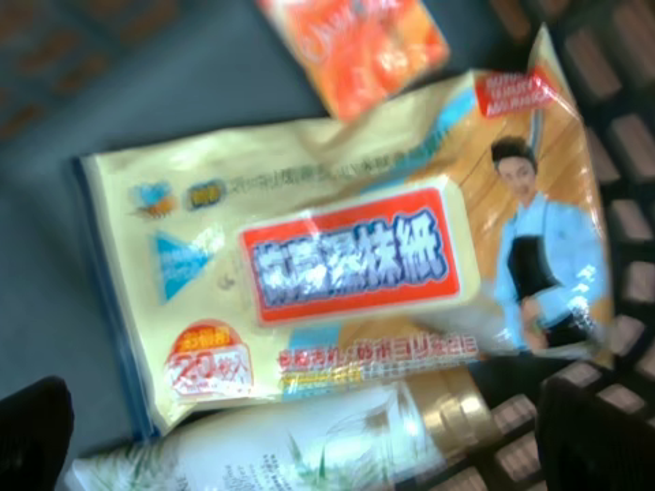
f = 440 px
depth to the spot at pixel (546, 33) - 17 centimeters.
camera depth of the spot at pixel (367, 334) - 18 centimeters.
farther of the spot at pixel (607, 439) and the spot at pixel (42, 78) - The spot at pixel (42, 78).
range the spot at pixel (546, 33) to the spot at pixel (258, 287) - 15 centimeters.
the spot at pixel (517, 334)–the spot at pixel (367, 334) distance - 6 centimeters.
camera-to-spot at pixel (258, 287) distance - 19 centimeters.
